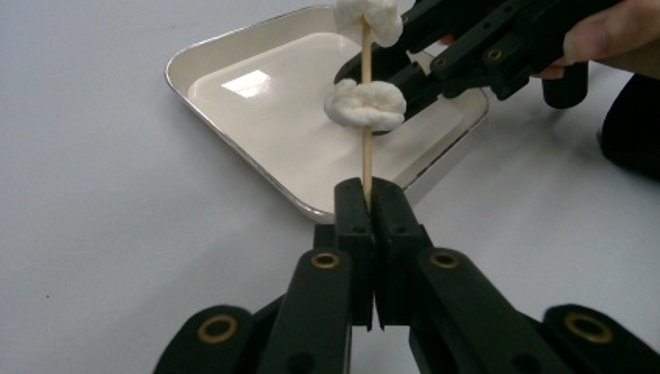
What is the depth value of pixel x=78, y=237 (mm)? 139 mm
What is the depth value of pixel x=156, y=206 (mm)? 153 mm
What is the depth value of pixel x=296, y=123 (mm)? 195 mm
What is the depth value of the tray at pixel x=234, y=53 (mm)? 218 mm
What is the depth value of pixel x=559, y=120 (mm)? 236 mm
What is the depth value of pixel x=279, y=89 (mm)? 212 mm
